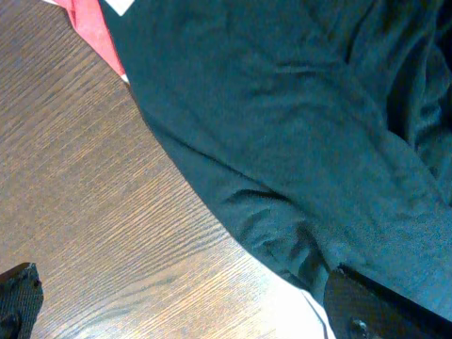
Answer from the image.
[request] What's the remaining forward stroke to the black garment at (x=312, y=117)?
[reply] 17.0 cm
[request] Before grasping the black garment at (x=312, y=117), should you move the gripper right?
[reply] yes
